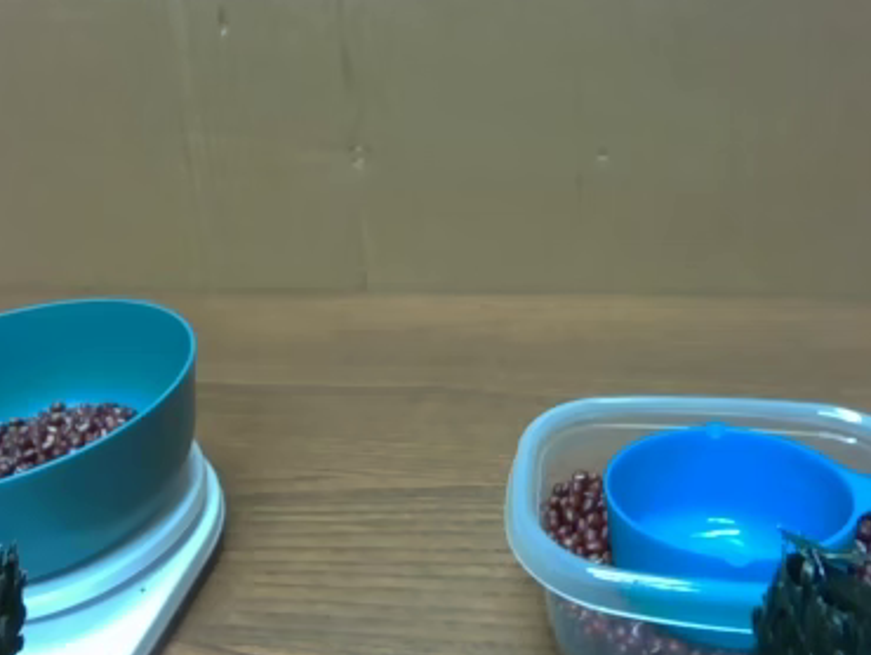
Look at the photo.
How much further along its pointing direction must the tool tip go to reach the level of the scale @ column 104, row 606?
I'd say 165 mm.

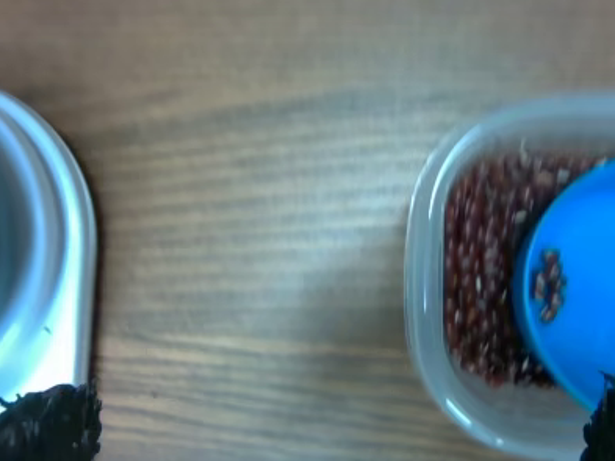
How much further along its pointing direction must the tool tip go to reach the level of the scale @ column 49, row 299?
I'd say 113 mm.

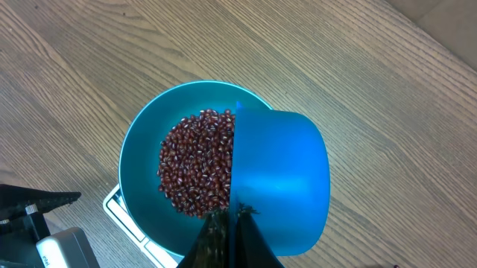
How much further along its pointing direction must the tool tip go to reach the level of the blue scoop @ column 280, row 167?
I'd say 10 mm.

